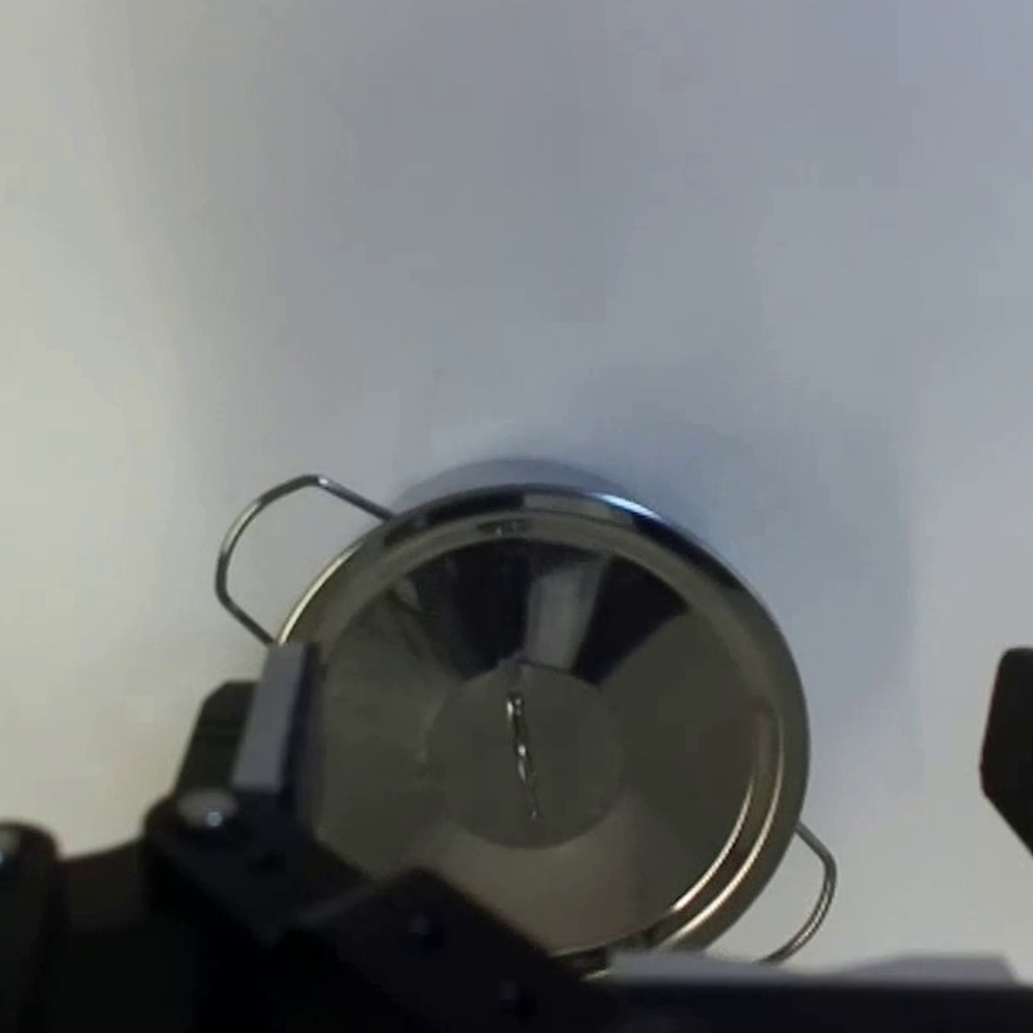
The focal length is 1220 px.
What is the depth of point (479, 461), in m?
0.276
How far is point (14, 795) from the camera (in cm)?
31.1
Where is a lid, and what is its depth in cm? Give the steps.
Location: (563, 692)
Edges: (301, 602), (798, 814)
Apparent size = sqrt((798 - 301)^2 + (814 - 602)^2) = 540 px
Actual size: about 9.6 cm
Depth = focal length * actual size / apparent size = 1220 * 9.6 / 540 = 21.7 cm
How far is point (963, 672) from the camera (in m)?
0.277
